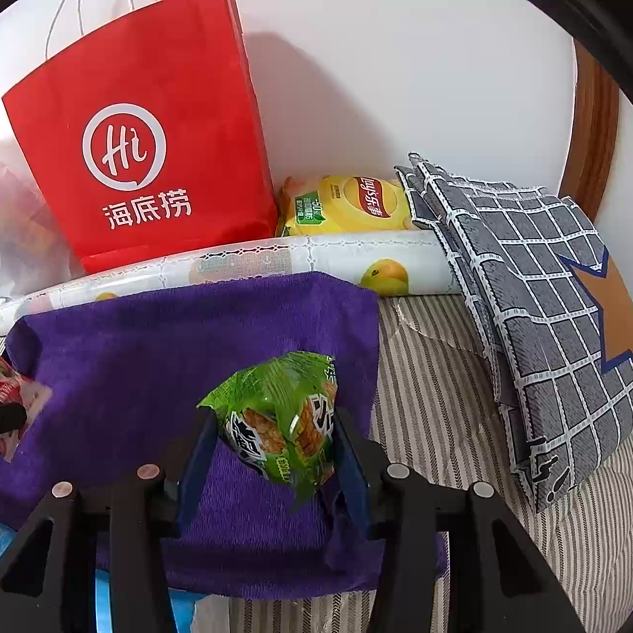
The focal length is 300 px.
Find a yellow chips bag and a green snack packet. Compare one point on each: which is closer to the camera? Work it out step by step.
Yellow chips bag: pixel (345, 205), depth ≈ 27.6 cm
Green snack packet: pixel (282, 419), depth ≈ 9.7 cm
Comparison: 9.7 < 27.6
Answer: green snack packet
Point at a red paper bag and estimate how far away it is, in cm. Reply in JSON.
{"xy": [145, 146], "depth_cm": 19.0}
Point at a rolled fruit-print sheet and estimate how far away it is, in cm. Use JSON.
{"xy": [277, 258], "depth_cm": 23.0}
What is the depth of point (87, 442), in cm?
18.7
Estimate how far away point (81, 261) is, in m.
0.29
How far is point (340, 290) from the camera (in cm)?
21.3
